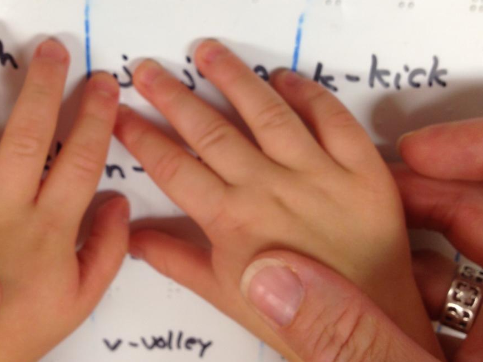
Query: i need the depth for the silver ring located at (464, 297)
Options: 34.9 cm | 16.1 cm | 163.8 cm | 75.7 cm
Result: 16.1 cm
Query: Is the point at (420, 18) in excess of 8.3 cm from the lens?
Options: Yes | No
Result: Yes
Query: How far away does the point at (133, 200) sit from the point where this was shot?
Options: 37.3 cm | 17.0 cm | 81.7 cm
Result: 17.0 cm
Query: Measure the straight-line distance from the silver ring located at (464, 297) to the point at (140, 296).
Options: 17.4 cm | 8.0 cm
Result: 8.0 cm
Query: distance from camera to the point at (140, 296)?
Options: 8.6 cm | 4.2 cm | 17.8 cm
Result: 17.8 cm
Query: Depth of the point at (208, 36) from the viewer?
Options: 15.5 cm | 7.5 cm
Result: 15.5 cm
